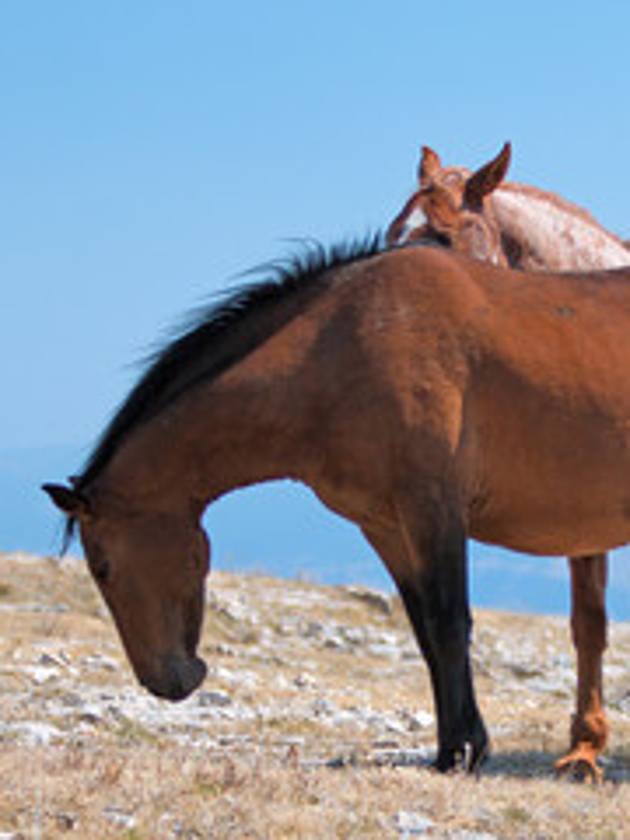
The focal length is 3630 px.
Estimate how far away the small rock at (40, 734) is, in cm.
1934.4
